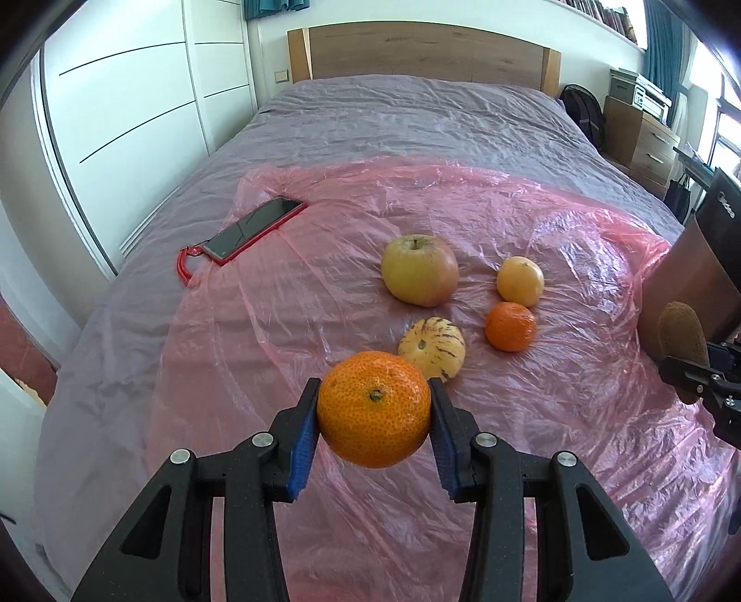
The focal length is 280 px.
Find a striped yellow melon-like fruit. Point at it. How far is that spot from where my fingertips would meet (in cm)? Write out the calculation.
Where the fingertips would meet: pixel (370, 386), depth ≈ 13.1 cm
Striped yellow melon-like fruit: pixel (433, 348), depth ≈ 19.9 cm
Forward = object depth − fingertip depth = 19.9 − 13.1 = 6.8 cm
Right of the fingertips ≈ 4.5 cm
Down from the fingertips ≈ -1.0 cm
Straight-line distance = √(forward² + right² + down²) = √(6.8² + 4.5² + (-1.0)²) = 8.2 cm
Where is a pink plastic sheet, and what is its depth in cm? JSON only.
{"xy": [287, 324], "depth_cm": 24.3}
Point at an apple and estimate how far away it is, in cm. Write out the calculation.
Location: (419, 270)
Opposite edges: (380, 270), (458, 270)
Size in the image = 458 − 380 = 78 px
Actual size ≈ 7.2 cm
Distance from the camera = focal length × actual size ÷ size in the image = 280 × 7.2 ÷ 78 = 25.8 cm
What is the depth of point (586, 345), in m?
0.218
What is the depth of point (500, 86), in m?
0.978
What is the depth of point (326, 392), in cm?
9.5
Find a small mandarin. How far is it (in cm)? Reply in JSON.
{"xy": [511, 325], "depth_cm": 21.6}
